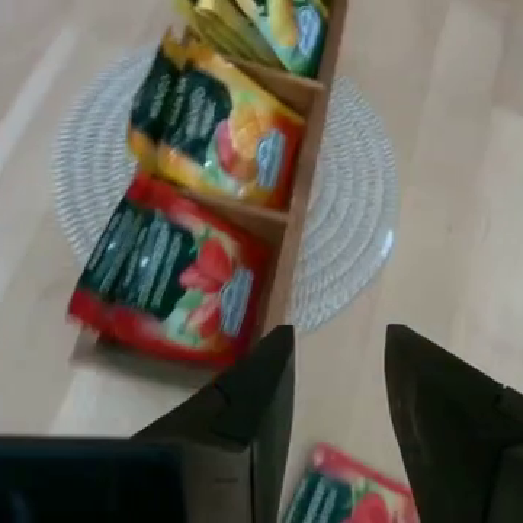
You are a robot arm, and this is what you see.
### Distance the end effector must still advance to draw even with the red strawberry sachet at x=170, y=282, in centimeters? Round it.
That'd be 9 centimeters.

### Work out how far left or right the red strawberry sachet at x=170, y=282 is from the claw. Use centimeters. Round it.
6 centimeters to the left, more or less.

